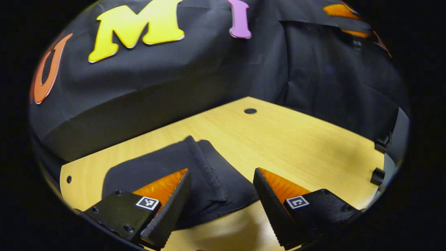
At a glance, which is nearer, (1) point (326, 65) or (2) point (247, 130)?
(2) point (247, 130)

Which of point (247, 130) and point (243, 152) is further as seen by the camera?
point (247, 130)

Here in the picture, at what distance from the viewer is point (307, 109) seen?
74.8cm

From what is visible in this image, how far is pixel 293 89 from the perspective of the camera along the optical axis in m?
0.752

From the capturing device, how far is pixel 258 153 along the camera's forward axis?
29.4cm

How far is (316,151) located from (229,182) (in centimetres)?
22.9

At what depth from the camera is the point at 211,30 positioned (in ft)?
1.254

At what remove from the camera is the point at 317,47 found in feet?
1.592

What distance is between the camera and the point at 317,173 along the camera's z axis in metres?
0.199

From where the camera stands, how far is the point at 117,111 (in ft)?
1.132

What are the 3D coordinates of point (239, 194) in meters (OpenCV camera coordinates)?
(0.028, 0.136, 0.192)

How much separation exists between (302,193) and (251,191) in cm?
13.6

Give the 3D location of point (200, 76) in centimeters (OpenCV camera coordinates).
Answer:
(-9.3, -22.3, 48.3)

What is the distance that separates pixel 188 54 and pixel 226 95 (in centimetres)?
30.8

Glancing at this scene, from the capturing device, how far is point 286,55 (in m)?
0.639

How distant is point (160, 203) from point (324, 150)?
356 millimetres

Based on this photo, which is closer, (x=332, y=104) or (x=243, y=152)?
(x=243, y=152)

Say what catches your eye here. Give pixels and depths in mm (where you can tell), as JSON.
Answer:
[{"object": "wooden table", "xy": [309, 143], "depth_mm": 287}, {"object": "jeans", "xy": [169, 171]}]
